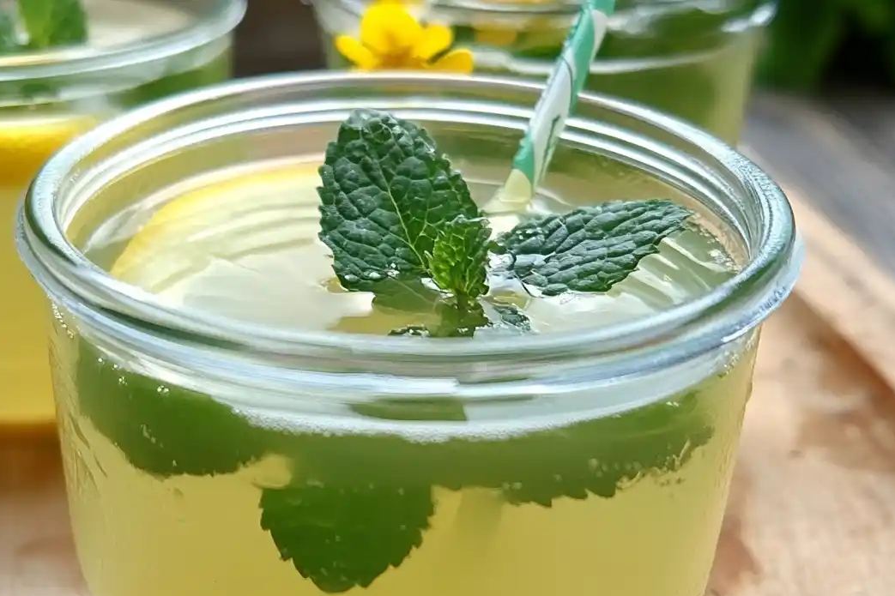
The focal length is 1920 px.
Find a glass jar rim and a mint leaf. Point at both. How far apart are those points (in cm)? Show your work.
Glass jar rim: pixel (392, 352), depth ≈ 20.2 cm
Mint leaf: pixel (578, 454), depth ≈ 21.2 cm
Offset in the image plane ≈ 2.4 cm
Depth offset = 21.2 − 20.2 = 1.0 cm
Total distance = √(offset in the image plane² + depth offset²) = √(2.4² + 1.0²) = 2.6 cm
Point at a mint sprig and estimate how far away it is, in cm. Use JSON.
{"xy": [453, 237], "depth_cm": 23.6}
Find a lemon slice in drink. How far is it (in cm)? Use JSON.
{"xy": [242, 253], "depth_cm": 25.5}
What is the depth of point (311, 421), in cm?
21.1
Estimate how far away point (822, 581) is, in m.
0.291
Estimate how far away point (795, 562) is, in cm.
29.7
